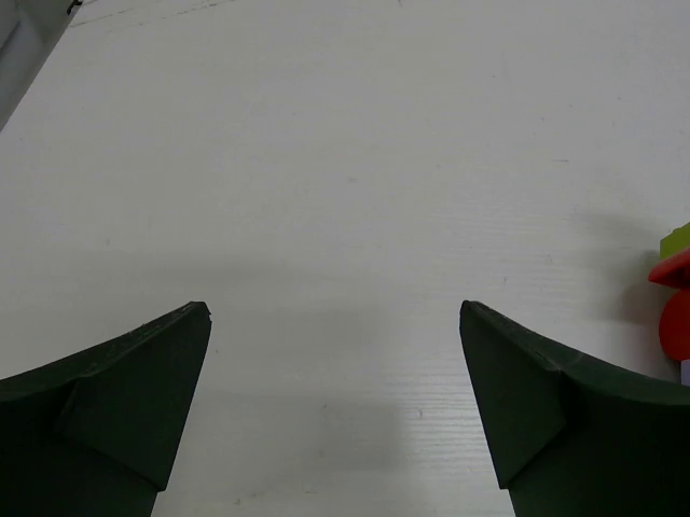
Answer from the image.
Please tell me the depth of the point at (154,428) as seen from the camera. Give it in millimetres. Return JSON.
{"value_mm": 110}
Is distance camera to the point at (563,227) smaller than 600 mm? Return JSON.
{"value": true}
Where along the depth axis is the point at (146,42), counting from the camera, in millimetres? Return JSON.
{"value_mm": 352}
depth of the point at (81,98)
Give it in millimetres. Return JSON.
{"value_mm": 313}
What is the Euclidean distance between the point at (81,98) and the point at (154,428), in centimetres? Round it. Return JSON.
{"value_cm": 30}
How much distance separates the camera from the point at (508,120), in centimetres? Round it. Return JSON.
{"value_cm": 32}
